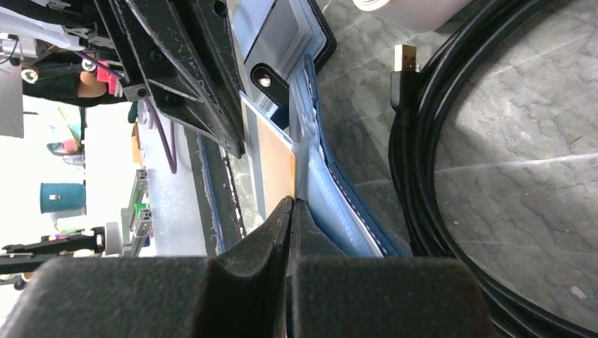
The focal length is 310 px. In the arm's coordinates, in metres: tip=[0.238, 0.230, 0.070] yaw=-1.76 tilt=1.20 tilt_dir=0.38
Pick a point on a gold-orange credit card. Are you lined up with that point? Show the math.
Gold-orange credit card: pixel (271, 165)
Spot straight below the gripper: (377, 200)
Gap right in the picture ≈ -0.011 m
Gap up in the picture ≈ 0.020 m
Picture right, in the arm's axes = (cos(yaw), sin(yaw)) = (cos(-1.76), sin(-1.76)) = (-0.188, -0.982)
Picture up, in the arm's axes = (-sin(yaw), cos(yaw)) = (0.982, -0.188)
Move = gap right × picture right + gap up × picture up = -0.011 × (-0.188, -0.982) + 0.020 × (0.982, -0.188) = (0.022, 0.007) m
Target = tip + move = (0.238, 0.230) + (0.022, 0.007) = (0.260, 0.237) m
Length of the move = √(0.022² + 0.007²) = 0.023 m
Lined up (within 0.02 m)? 0.023 ≥ 0.02, so no
